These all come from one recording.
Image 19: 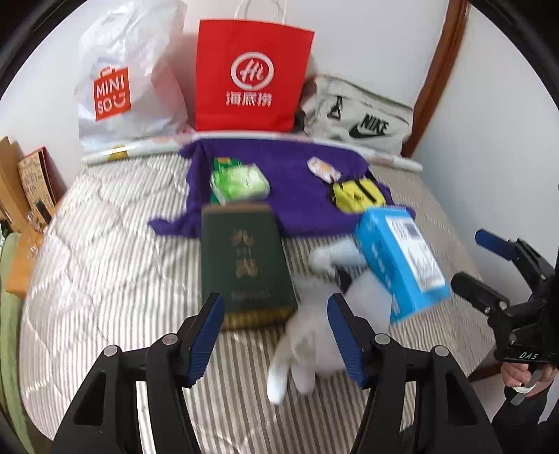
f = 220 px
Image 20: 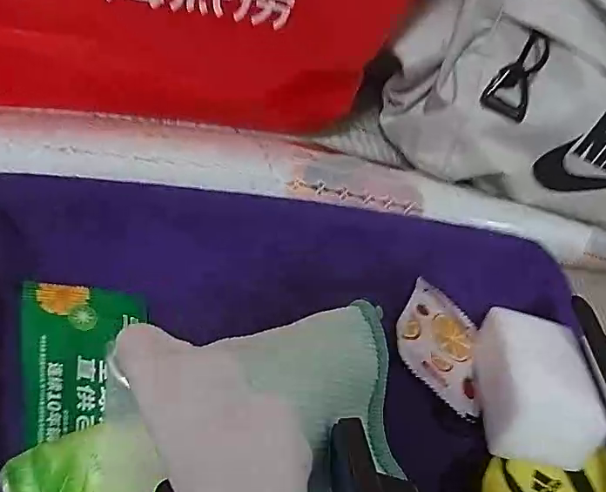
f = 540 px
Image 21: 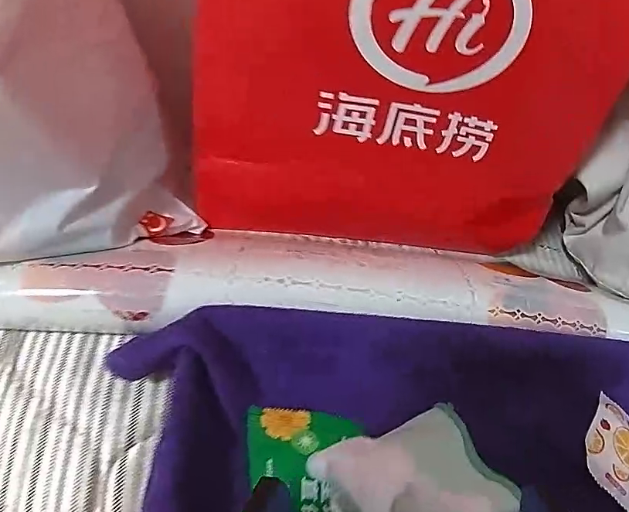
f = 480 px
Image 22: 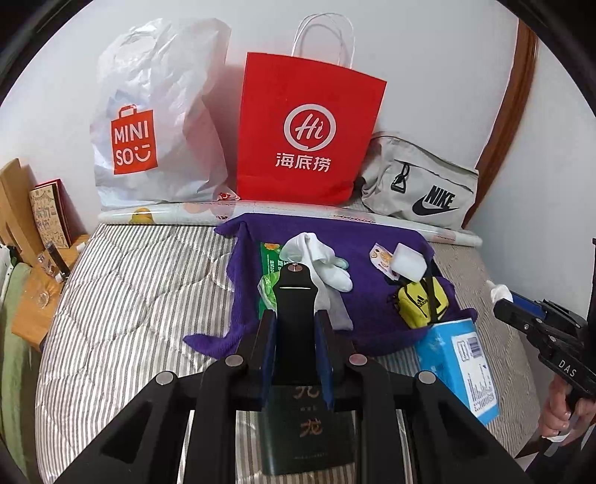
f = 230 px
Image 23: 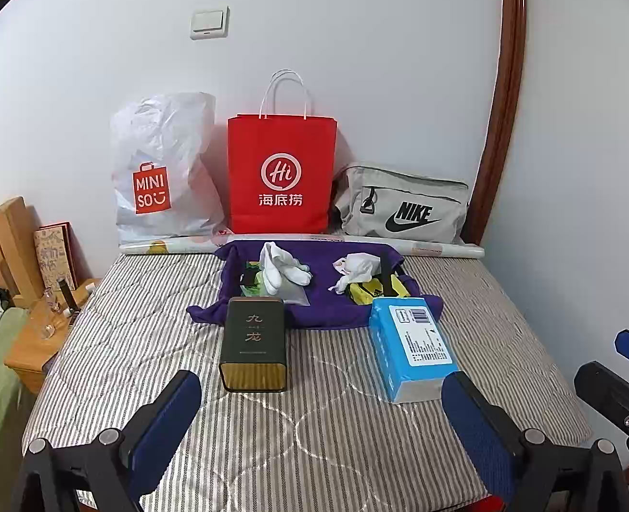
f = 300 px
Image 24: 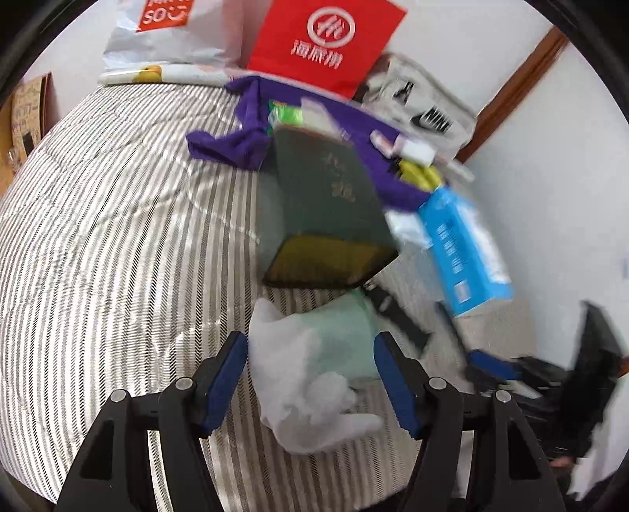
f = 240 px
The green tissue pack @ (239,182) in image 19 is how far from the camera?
about 292 mm
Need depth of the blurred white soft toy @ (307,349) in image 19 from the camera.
about 154 mm
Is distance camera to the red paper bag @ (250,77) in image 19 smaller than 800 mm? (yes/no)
yes
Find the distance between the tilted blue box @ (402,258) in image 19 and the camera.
about 231 mm
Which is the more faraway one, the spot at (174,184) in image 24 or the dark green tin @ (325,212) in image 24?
the spot at (174,184) in image 24
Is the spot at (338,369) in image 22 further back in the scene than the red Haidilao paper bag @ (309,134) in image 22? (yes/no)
no
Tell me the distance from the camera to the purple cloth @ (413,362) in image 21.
about 223 mm
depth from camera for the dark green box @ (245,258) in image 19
about 187 mm
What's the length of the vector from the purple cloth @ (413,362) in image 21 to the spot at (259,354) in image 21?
about 75 mm
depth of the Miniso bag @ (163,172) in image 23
about 522 mm
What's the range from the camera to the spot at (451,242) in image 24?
about 251 mm
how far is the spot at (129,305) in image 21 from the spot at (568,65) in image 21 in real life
about 250 mm
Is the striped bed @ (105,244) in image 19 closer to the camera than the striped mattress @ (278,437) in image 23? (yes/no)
yes
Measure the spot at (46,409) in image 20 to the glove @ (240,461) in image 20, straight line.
about 112 mm
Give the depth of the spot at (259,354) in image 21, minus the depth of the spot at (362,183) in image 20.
-74 mm
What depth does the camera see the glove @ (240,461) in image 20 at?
about 100 mm
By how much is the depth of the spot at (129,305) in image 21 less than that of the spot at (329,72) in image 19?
158 mm
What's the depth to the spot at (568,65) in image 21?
about 210 mm
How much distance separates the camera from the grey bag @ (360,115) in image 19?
about 424 mm
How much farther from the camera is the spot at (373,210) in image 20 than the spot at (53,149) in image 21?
76 mm
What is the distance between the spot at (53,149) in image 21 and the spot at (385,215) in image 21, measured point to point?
about 193 mm
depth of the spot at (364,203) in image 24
about 152 mm
